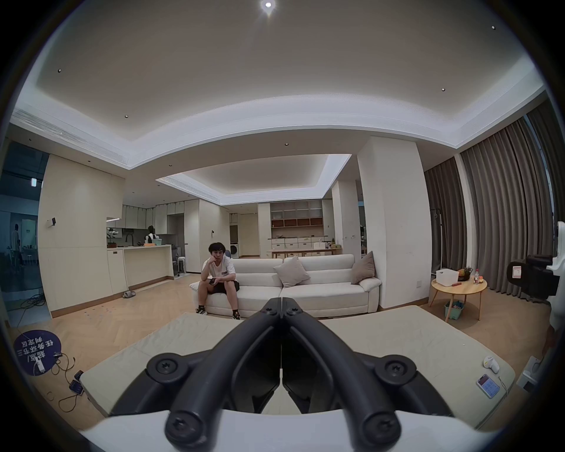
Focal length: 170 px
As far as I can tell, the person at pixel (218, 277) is 1.97 m from the camera.
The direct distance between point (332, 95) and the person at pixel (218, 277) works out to 2.69 m.
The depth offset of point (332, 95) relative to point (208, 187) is -3.18 m.
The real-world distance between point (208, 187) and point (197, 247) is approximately 1.90 m.
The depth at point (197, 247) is 4.73 m.
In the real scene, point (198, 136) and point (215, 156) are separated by 0.46 m, point to point.
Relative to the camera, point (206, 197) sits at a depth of 4.95 m.
